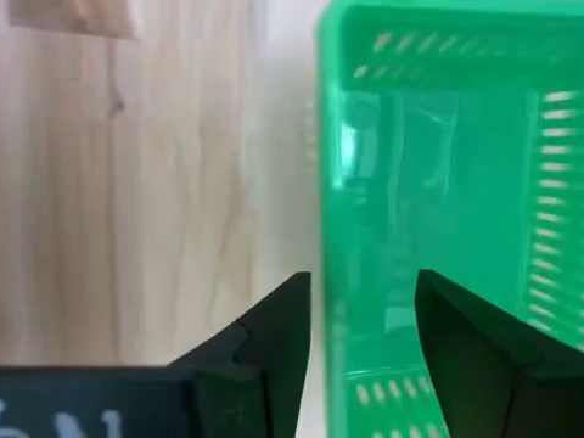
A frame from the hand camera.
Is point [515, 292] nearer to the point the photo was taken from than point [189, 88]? No
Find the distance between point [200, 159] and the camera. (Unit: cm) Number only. 16.6
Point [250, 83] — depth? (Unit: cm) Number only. 16.4
